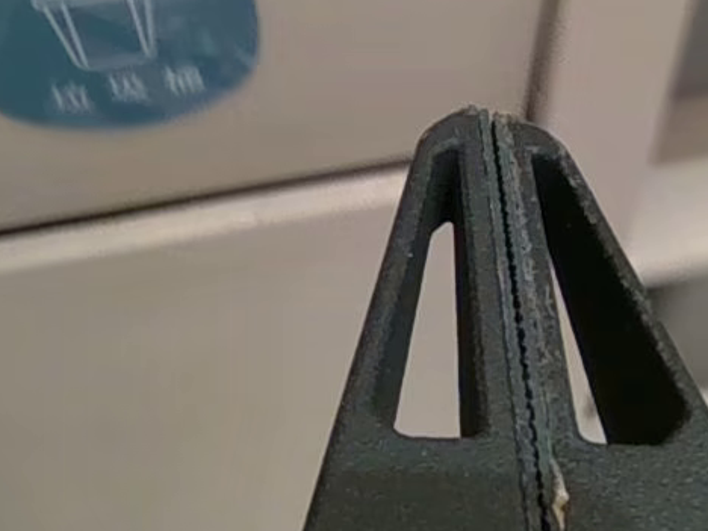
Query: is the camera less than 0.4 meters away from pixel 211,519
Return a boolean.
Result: False
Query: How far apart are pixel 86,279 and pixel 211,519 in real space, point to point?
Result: 0.258 meters.
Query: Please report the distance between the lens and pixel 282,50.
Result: 0.348 meters.
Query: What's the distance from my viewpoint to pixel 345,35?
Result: 0.348 meters.
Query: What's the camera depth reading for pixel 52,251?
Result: 0.402 meters.
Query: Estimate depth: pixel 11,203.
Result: 0.390 meters.
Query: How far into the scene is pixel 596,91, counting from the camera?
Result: 0.383 meters.
